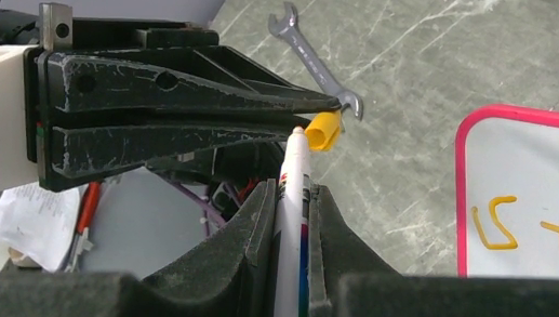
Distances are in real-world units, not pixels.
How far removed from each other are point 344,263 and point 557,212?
0.193 meters

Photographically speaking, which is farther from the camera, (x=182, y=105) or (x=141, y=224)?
(x=141, y=224)

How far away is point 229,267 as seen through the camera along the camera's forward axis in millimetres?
79

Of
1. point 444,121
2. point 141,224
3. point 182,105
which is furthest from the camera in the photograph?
point 141,224

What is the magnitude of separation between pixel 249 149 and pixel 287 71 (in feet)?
0.379

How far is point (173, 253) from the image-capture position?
718 millimetres

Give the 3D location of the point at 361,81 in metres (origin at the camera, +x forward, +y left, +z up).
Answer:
(0.517, -0.092, 0.086)

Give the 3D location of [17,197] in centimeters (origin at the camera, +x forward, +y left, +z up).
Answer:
(105.5, 56.3, -8.3)

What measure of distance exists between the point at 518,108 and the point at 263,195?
6.37 inches

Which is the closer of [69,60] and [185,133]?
[69,60]

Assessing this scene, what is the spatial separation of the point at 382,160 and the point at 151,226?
44.0 centimetres

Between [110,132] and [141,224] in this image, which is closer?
[110,132]

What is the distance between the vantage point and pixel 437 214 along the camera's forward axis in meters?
0.428

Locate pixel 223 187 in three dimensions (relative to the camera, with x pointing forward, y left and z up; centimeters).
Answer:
(59.0, 6.8, -3.6)

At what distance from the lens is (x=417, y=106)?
0.460 metres

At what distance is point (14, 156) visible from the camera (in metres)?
0.204

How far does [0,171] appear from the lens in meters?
0.201

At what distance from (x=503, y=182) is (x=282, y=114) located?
12.4 cm

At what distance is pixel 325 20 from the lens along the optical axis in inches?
22.52

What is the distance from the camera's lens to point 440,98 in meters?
0.444

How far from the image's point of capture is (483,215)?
0.261 m

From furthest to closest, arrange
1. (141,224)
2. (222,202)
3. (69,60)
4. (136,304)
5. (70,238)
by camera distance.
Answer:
1. (70,238)
2. (141,224)
3. (222,202)
4. (69,60)
5. (136,304)

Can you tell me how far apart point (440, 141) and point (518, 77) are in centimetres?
8.9
